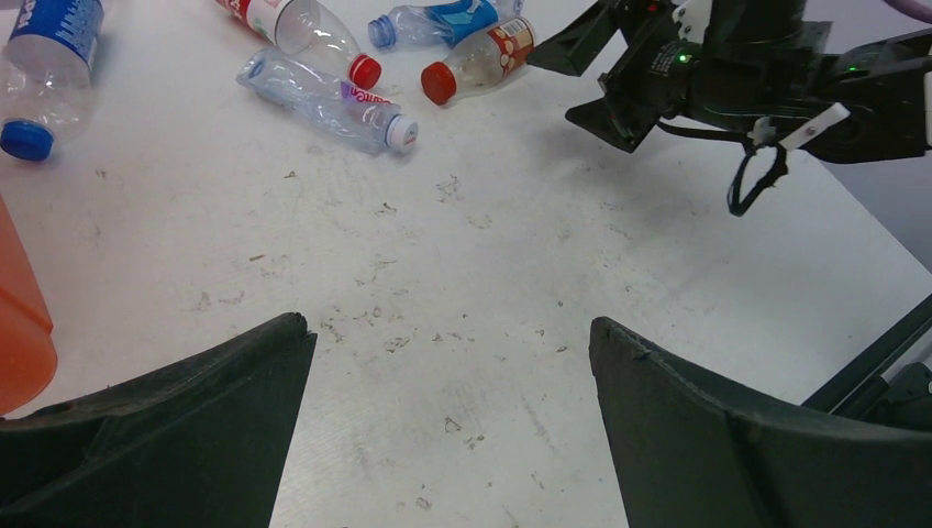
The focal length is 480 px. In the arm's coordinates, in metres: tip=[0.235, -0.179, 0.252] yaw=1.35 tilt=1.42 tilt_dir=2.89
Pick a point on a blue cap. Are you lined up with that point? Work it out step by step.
Blue cap: pixel (28, 138)
Spot straight below the gripper: (380, 451)
Offset right in the image ~ -0.302 m
Offset up in the image ~ 0.213 m
Image right, in the arm's axes = (cos(yaw), sin(yaw)) = (cos(1.35), sin(1.35)) = (0.219, 0.976)
Image up, in the arm's axes = (-sin(yaw), cos(yaw)) = (-0.976, 0.219)
Move = offset right * image right + offset up * image up = -0.302 * (0.219, 0.976) + 0.213 * (-0.976, 0.219) = (-0.274, -0.248) m
Goal = tip + move = (0.235, -0.179) + (-0.274, -0.248) = (-0.039, -0.427) m
Distance to move = sqrt((-0.274)**2 + (-0.248)**2) = 0.370 m
Lined up (within 0.02 m)? 0.370 >= 0.02, so no
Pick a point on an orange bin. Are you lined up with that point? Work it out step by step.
Orange bin: pixel (28, 351)
Spot straight below the gripper: (380, 451)
Offset right in the image ~ -0.229 m
Offset up in the image ~ 0.041 m
Image right, in the arm's axes = (cos(yaw), sin(yaw)) = (cos(1.35), sin(1.35)) = (0.219, 0.976)
Image up, in the arm's axes = (-sin(yaw), cos(yaw)) = (-0.976, 0.219)
Move = offset right * image right + offset up * image up = -0.229 * (0.219, 0.976) + 0.041 * (-0.976, 0.219) = (-0.090, -0.215) m
Goal = tip + move = (0.235, -0.179) + (-0.090, -0.215) = (0.145, -0.394) m
Distance to move = sqrt((-0.090)**2 + (-0.215)**2) = 0.233 m
Lined up (within 0.02 m)? 0.233 >= 0.02, so no
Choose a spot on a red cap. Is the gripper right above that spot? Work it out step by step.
Red cap: pixel (437, 81)
Spot straight below the gripper: (380, 451)
Offset right in the image ~ 0.021 m
Offset up in the image ~ 0.371 m
Image right, in the arm's axes = (cos(yaw), sin(yaw)) = (cos(1.35), sin(1.35)) = (0.219, 0.976)
Image up, in the arm's axes = (-sin(yaw), cos(yaw)) = (-0.976, 0.219)
Move = offset right * image right + offset up * image up = 0.021 * (0.219, 0.976) + 0.371 * (-0.976, 0.219) = (-0.357, 0.102) m
Goal = tip + move = (0.235, -0.179) + (-0.357, 0.102) = (-0.122, -0.077) m
Distance to move = sqrt((-0.357)**2 + 0.102**2) = 0.371 m
Lined up (within 0.02 m)? 0.371 >= 0.02, so no
